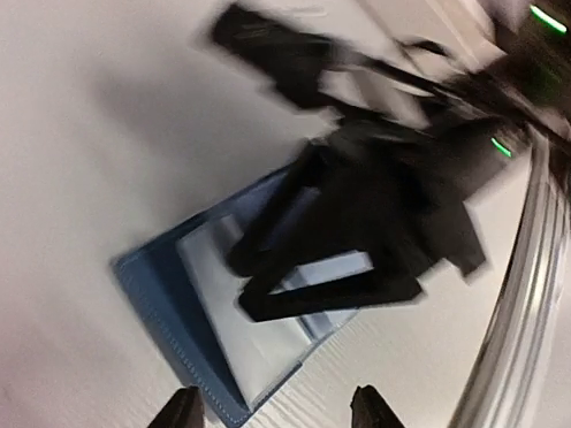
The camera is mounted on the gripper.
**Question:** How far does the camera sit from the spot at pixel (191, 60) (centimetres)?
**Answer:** approximately 26.1 centimetres

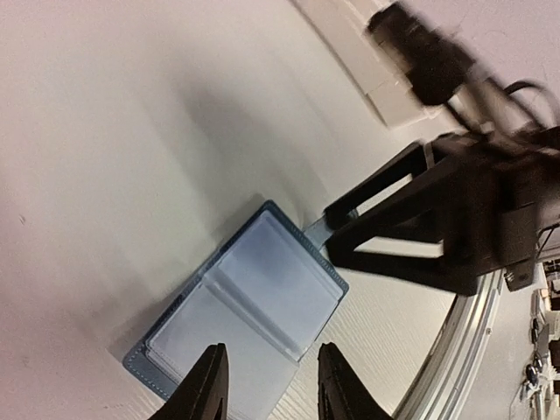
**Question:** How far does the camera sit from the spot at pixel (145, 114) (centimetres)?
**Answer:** approximately 20.5 centimetres

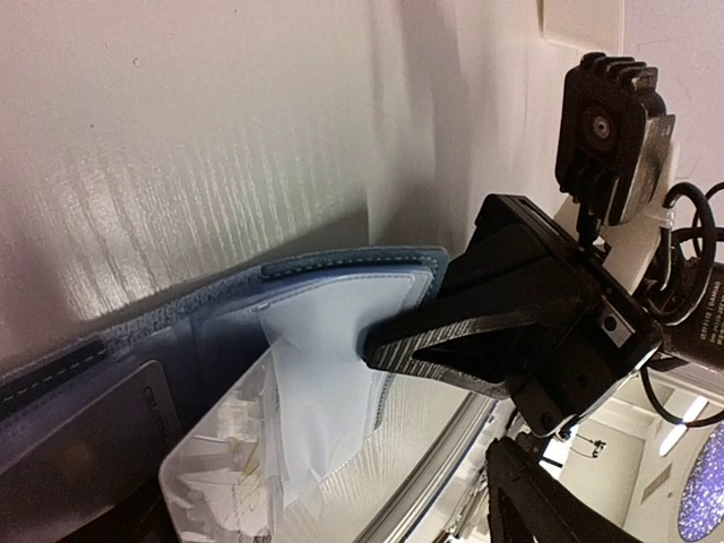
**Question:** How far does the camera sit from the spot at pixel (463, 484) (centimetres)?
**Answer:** approximately 52.4 centimetres

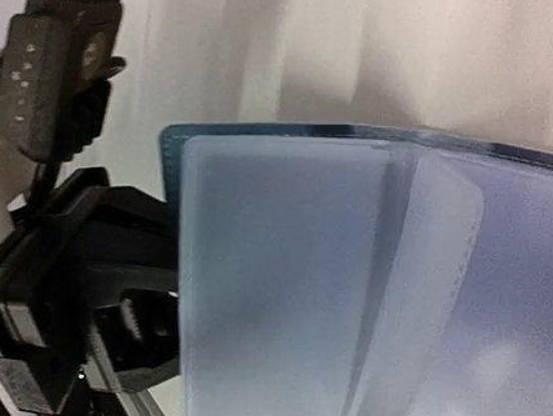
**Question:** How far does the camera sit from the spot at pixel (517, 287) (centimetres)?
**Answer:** approximately 9.0 centimetres

